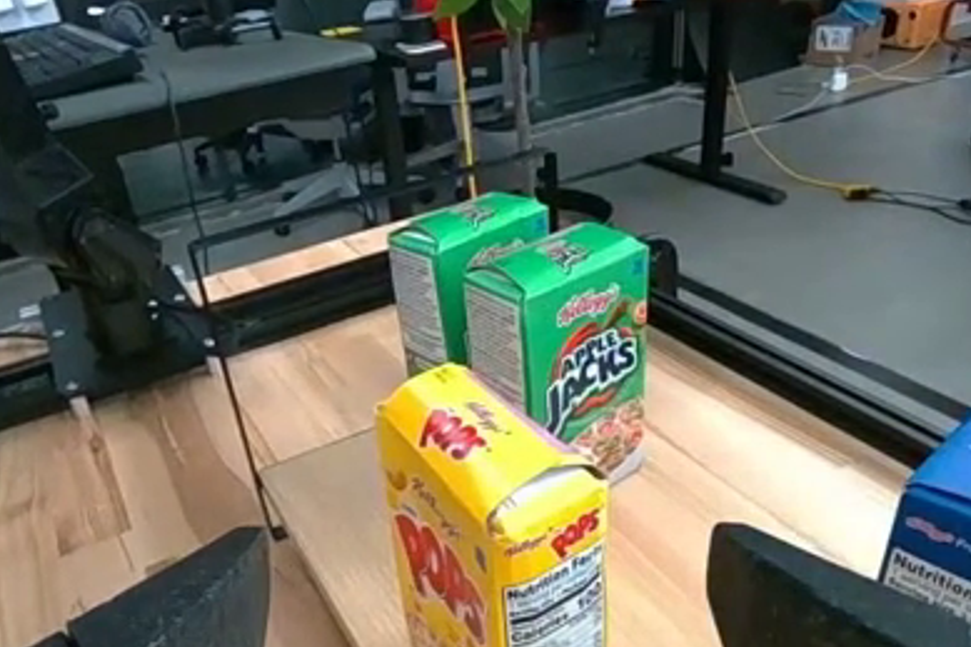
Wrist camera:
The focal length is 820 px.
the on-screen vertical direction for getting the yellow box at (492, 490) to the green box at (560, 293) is up
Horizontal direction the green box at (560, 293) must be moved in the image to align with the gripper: left.
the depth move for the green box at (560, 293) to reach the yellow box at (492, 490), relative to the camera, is closer
